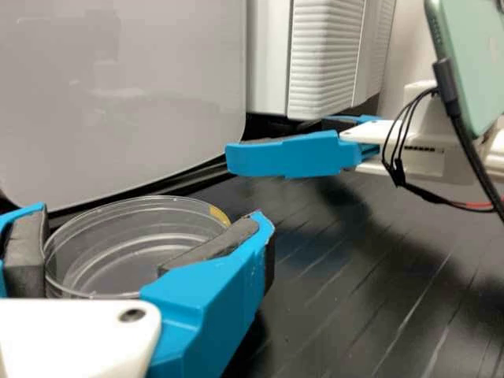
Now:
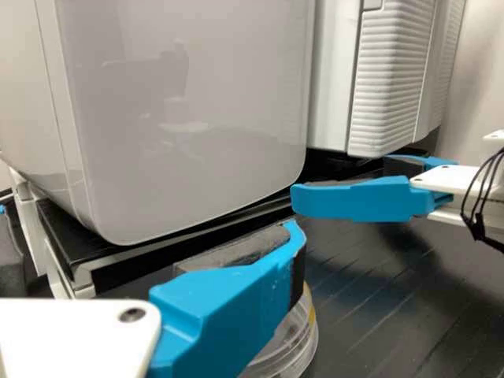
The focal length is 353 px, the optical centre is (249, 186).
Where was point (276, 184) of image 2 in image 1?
[214, 149]
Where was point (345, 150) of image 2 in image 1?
[285, 113]
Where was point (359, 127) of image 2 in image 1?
[297, 91]
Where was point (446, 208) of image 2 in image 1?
[373, 160]
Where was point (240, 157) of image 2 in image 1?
[174, 119]
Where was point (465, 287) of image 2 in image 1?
[390, 232]
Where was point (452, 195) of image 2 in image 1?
[378, 147]
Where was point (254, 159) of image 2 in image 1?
[190, 122]
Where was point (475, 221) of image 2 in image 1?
[395, 167]
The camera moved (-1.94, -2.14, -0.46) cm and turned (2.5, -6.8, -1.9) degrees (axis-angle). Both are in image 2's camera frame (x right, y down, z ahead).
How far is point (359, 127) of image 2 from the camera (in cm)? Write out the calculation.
Match in image 1: (297, 91)
Lens distortion: small
With the camera's turn undone = (297, 91) rotated by (-2.5, 6.8, 1.9) degrees = (343, 108)
Disparity in y = 108 - 127 = -19 px
Pixels from centre = 108 - 186 = -78 px
Depth = (focal length · move down - pixels from centre · move ahead) / disparity = (353 · (-2.14) - (-78) · (-0.46)) / (-19) = (-755.42 - 35.88) / (-19) = -791.3 / (-19) = 41.6 cm
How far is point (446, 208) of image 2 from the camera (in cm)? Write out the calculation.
Match in image 1: (373, 160)
Lens distortion: small
With the camera's turn undone = (373, 160) rotated by (-2.5, 6.8, 1.9) degrees = (423, 180)
Disparity in y = 180 - 208 = -28 px
Pixels from centre = 180 - 186 = -6 px
Depth = (focal length · move down - pixels from centre · move ahead) / disparity = (353 · (-2.14) - (-6) · (-0.46)) / (-28) = (-755.42 - 2.76) / (-28) = -758.18 / (-28) = 27.1 cm
